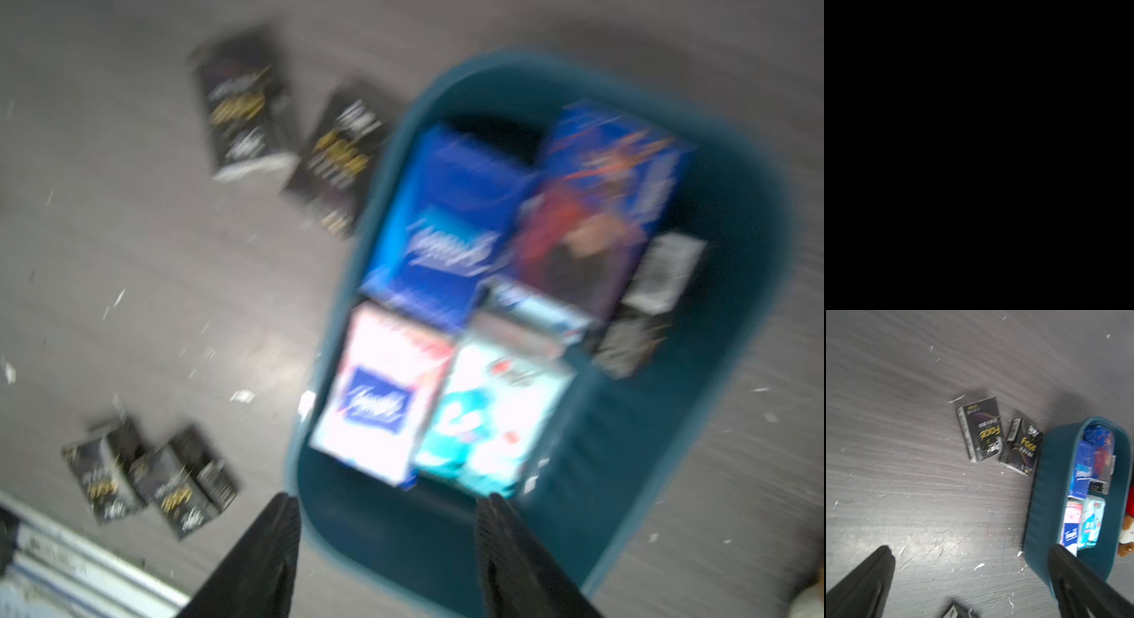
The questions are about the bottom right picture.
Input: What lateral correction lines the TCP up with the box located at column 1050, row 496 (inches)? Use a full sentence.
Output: The side-to-side move that centers the gripper on the box located at column 1050, row 496 is 4.4 inches to the right.
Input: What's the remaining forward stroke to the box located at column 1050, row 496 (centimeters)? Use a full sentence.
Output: In the gripper's forward direction, the gap from the tips to the box located at column 1050, row 496 measures 12.3 centimeters.
